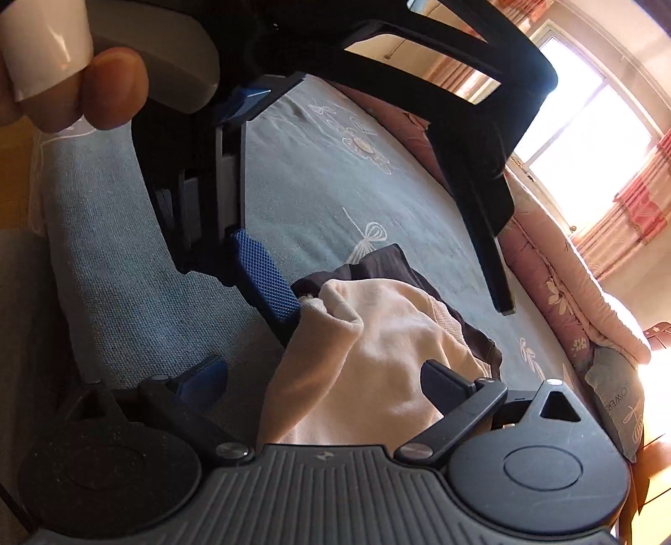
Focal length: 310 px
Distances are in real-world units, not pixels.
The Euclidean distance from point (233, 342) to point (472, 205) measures 136mm.
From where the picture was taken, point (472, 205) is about 76mm away.
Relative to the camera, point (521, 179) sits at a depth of 2016mm.
